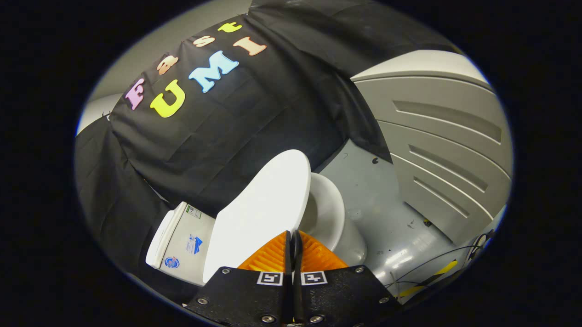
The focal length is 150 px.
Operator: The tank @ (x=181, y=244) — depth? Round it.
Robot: Approximately 31 cm.
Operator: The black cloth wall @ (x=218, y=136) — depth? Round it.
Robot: Approximately 101 cm.
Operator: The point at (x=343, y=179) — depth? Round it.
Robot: Approximately 88 cm.
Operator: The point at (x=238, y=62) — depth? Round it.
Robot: Approximately 89 cm.
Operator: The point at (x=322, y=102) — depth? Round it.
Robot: Approximately 111 cm.
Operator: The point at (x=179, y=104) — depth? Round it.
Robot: Approximately 87 cm.
